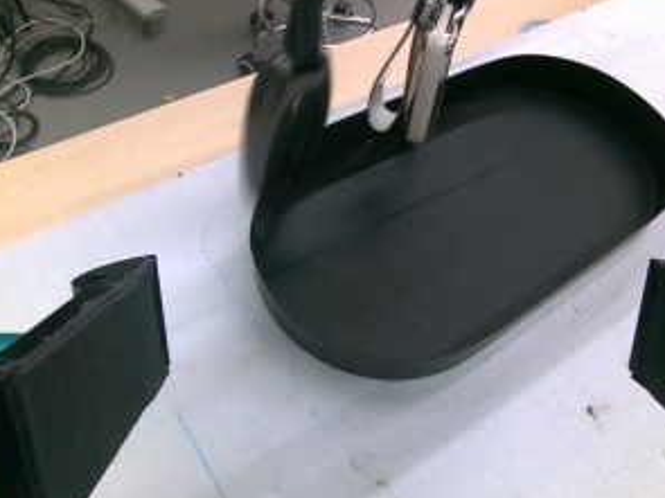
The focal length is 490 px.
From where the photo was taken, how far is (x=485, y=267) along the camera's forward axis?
11.15 inches

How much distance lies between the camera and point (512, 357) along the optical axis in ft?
0.841

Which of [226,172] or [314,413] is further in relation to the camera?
[226,172]

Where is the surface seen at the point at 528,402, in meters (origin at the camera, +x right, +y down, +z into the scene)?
(0.099, 0.078, 0.243)

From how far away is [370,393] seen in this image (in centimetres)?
23.9

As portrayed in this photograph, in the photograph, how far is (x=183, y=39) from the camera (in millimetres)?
1396

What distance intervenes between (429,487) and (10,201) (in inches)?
11.47

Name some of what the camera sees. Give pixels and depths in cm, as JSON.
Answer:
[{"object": "black oval tray", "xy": [618, 116], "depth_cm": 35.0}]

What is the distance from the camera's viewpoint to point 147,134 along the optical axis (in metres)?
0.343

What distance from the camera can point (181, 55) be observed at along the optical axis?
1359 millimetres

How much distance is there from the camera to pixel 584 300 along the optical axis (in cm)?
28.1

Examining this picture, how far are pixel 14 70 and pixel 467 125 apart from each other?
4.347ft

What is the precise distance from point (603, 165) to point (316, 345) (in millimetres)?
248

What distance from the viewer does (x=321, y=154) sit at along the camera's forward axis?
0.298 meters

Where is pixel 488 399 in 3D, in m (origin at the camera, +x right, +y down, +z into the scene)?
(0.078, 0.076, 0.242)

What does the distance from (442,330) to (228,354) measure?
111 mm

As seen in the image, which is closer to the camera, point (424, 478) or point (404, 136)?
point (424, 478)

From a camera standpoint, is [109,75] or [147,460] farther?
[109,75]
